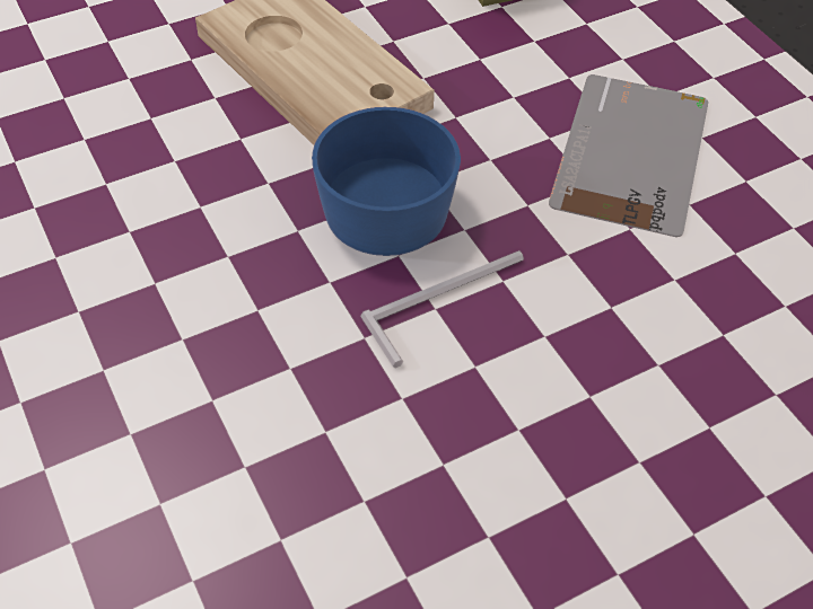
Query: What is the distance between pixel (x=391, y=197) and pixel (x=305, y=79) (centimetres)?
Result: 7.5 cm.
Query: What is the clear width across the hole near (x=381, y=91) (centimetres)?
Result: 1.0 cm.
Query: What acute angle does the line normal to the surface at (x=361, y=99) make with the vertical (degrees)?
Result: 0 degrees.
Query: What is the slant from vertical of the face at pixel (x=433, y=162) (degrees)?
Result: 8 degrees.
